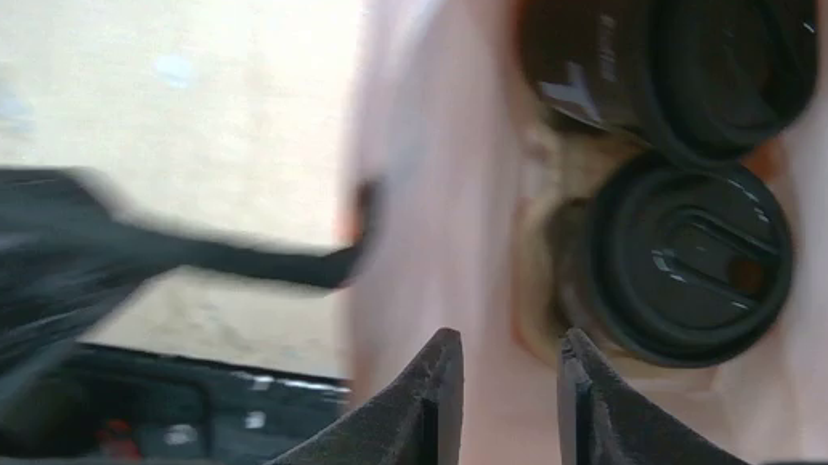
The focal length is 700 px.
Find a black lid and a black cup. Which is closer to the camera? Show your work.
Black lid: at (690, 238), depth ≈ 26.5 cm
Black cup: at (666, 29), depth ≈ 22.5 cm
Depths: 22.5 < 26.5
Answer: black cup
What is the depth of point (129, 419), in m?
0.460
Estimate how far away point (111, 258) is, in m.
0.091
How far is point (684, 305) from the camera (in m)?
0.262
